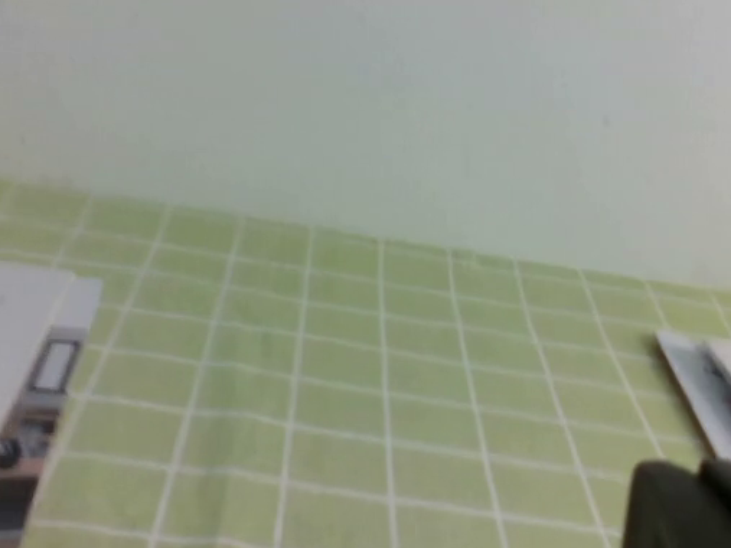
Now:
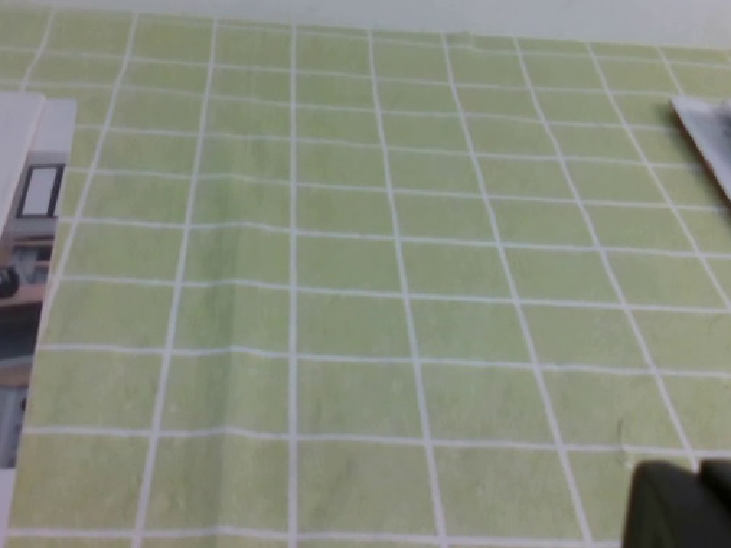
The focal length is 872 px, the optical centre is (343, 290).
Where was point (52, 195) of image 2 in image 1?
[66, 370]
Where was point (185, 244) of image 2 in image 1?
[185, 429]
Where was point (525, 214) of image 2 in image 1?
[512, 429]
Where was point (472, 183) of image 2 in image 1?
[463, 394]
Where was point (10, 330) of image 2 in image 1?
[5, 503]
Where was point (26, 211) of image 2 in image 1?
[39, 384]
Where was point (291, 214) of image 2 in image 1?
[290, 408]
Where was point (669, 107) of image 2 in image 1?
[653, 339]
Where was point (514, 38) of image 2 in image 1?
[512, 258]
